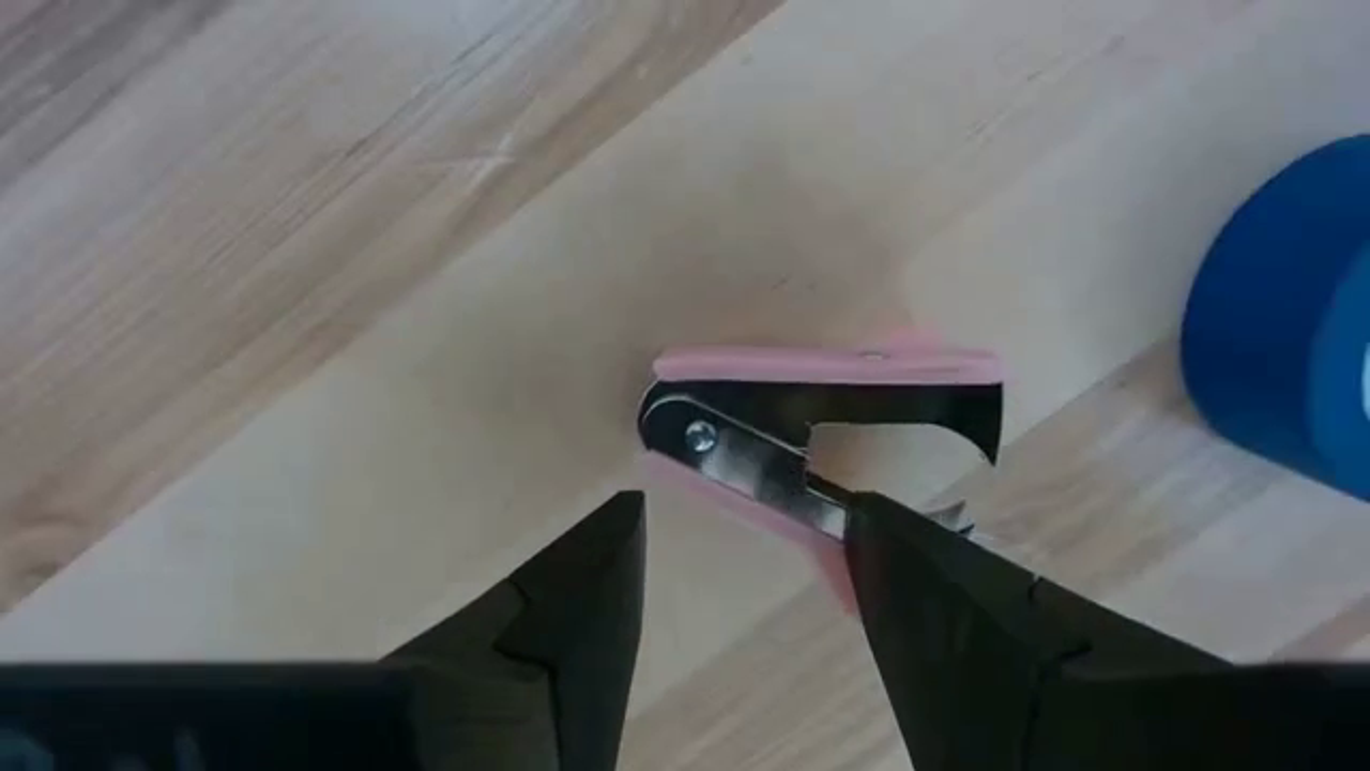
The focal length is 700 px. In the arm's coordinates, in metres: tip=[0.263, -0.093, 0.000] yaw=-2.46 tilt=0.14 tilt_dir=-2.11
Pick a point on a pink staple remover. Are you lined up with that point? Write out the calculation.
Pink staple remover: at (739, 399)
Where the gripper would land: (751, 507)
Error right in the image ≈ -0.002 m
Error up in the image ≈ 0.018 m
Image right, in the arm's axes = (cos(yaw), sin(yaw)) = (cos(-2.46), sin(-2.46)) = (-0.777, -0.630)
Image up, in the arm's axes = (-sin(yaw), cos(yaw)) = (0.630, -0.777)
Move = error right × image right + error up × image up = -0.002 × (-0.777, -0.630) + 0.018 × (0.630, -0.777) = (0.013, -0.013) m
Goal = tip + move = (0.263, -0.093) + (0.013, -0.013) = (0.276, -0.106) m
Length of the move = √(0.013² + (-0.013)²) = 0.018 m
Lined up (within 0.02 m)? 0.018 < 0.02, so yes
